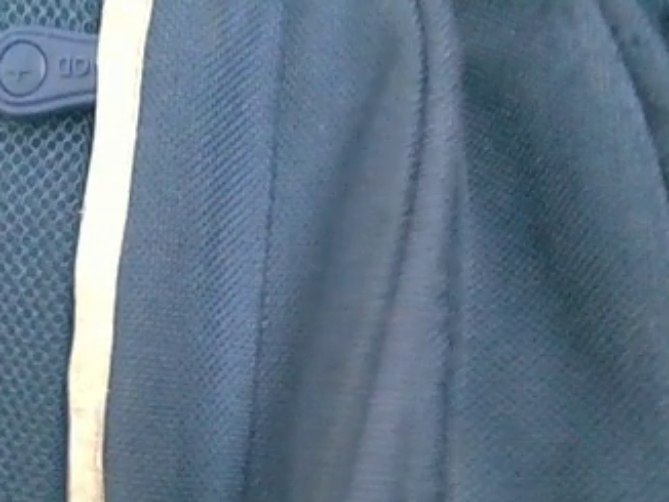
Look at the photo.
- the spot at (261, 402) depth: 10.1 centimeters
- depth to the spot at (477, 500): 10.4 centimeters
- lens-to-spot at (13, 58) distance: 11.2 centimeters
